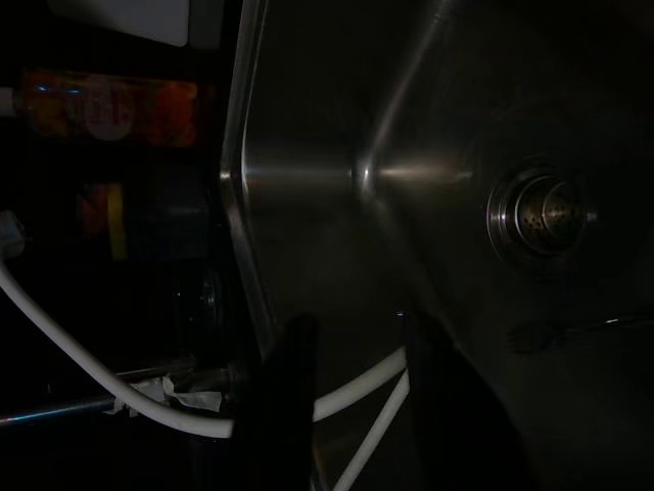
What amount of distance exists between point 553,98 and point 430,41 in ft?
0.42

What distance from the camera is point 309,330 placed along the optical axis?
98mm

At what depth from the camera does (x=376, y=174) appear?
512 millimetres

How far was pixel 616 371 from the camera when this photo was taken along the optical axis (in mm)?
307

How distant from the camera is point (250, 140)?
46.9 centimetres

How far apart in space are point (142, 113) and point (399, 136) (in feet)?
0.95

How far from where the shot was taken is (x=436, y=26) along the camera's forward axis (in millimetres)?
389

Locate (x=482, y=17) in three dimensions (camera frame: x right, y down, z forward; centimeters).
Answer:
(13.1, -19.3, 35.6)

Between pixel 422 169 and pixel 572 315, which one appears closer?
pixel 572 315

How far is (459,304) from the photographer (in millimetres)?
431

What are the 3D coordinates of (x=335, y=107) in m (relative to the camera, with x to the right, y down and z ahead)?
(0.007, -0.151, 0.465)

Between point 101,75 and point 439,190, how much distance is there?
396 millimetres

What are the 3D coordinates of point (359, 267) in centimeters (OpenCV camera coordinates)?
(3.3, 2.6, 47.1)

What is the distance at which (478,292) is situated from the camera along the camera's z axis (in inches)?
16.58

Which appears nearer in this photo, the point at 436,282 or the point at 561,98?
the point at 561,98

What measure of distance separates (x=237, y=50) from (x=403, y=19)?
0.520 ft

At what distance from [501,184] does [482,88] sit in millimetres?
92

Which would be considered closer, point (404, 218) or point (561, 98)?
point (561, 98)

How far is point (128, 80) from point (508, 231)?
44.1 cm

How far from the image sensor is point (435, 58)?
0.41 metres

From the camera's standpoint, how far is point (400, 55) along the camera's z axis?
42.0 cm
